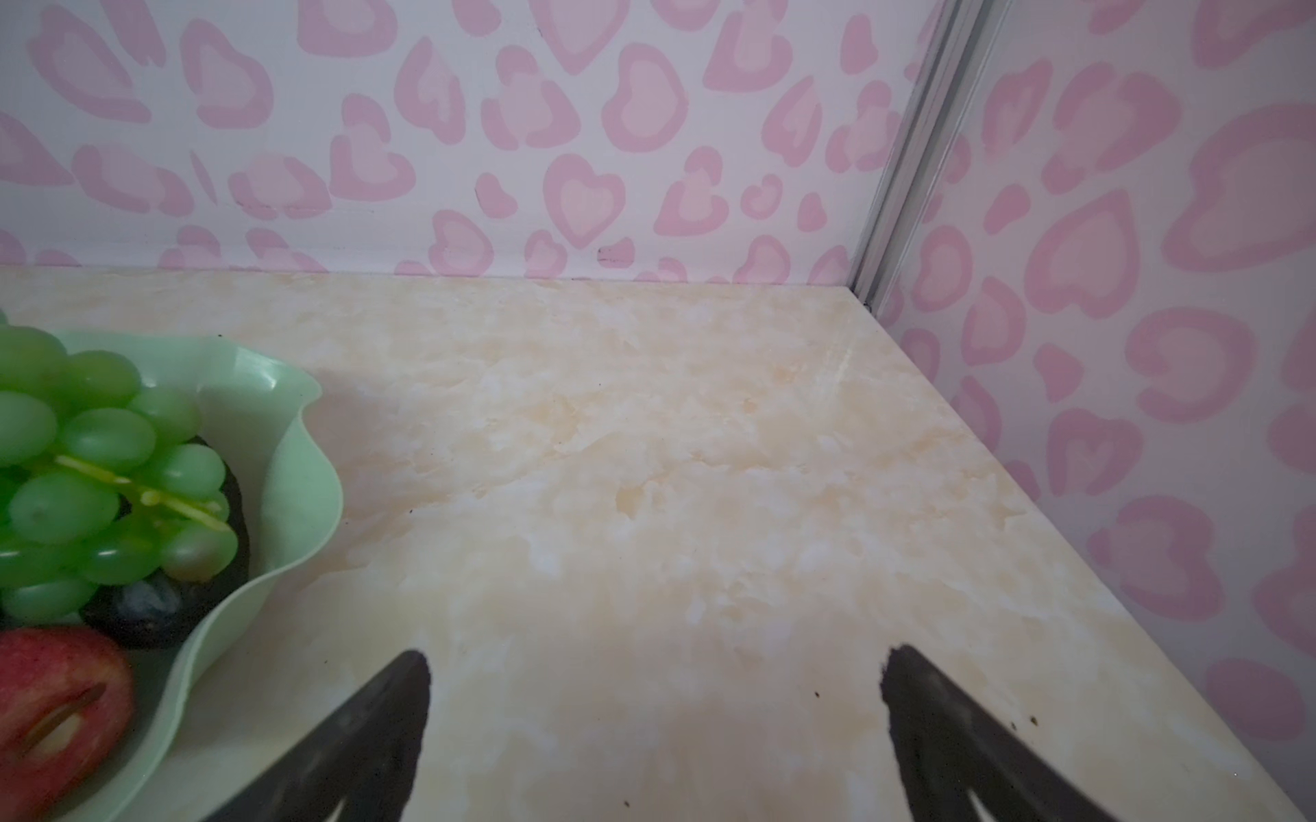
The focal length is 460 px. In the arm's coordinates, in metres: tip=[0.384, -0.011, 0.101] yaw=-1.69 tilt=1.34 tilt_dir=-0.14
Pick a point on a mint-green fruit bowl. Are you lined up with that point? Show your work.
Mint-green fruit bowl: at (253, 395)
Going straight down, the gripper lands at: (630, 803)
Offset right in the picture: about -0.168 m
Offset up in the picture: about 0.119 m
Picture right, in the arm's axes = (cos(yaw), sin(yaw)) = (cos(-1.69), sin(-1.69)) = (-0.119, -0.993)
Picture up, in the arm's axes = (-sin(yaw), cos(yaw)) = (0.993, -0.119)
Move = offset right * picture right + offset up * picture up = -0.168 * (-0.119, -0.993) + 0.119 * (0.993, -0.119) = (0.138, 0.153) m
Goal = tip + move = (0.384, -0.011) + (0.138, 0.153) = (0.522, 0.142) m
Length of the move = sqrt(0.138^2 + 0.153^2) = 0.206 m
Lined up (within 0.02 m)? 0.206 >= 0.02, so no
